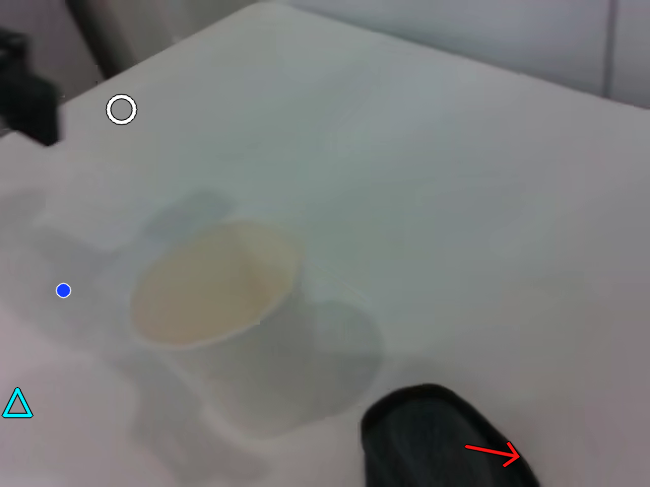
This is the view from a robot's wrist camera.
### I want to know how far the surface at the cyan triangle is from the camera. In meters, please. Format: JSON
{"answer_m": 0.343}

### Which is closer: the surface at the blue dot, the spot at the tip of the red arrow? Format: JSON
{"answer": "spot at the tip of the red arrow"}

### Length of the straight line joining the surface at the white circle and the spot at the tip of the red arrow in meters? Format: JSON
{"answer_m": 0.479}

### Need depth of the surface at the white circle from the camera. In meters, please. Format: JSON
{"answer_m": 0.582}

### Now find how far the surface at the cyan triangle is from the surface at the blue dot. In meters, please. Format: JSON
{"answer_m": 0.084}

